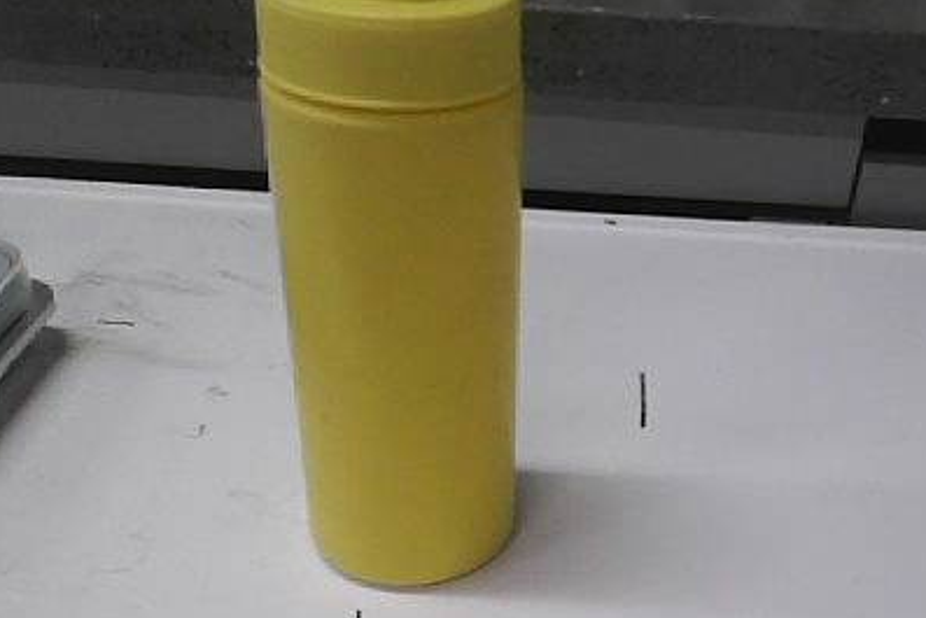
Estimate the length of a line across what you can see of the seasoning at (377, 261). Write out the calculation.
Physical size ≈ 5.9 cm
Endpoints: (284, 264), (522, 257)
Size in the image = √((522 - 284)² + (264 - 257)²) = 238 px
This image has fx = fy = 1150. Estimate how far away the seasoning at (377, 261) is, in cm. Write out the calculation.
Distance = focal length · physical size / size in the image = 1150 · 5.9 / 238 = 28.5 cm
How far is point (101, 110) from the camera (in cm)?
53.5
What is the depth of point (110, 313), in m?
0.457
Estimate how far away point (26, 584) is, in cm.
33.1
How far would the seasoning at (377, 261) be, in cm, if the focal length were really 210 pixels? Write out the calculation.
Distance = focal length · physical size / size in the image = 210 · 5.9 / 238 = 5.2 cm
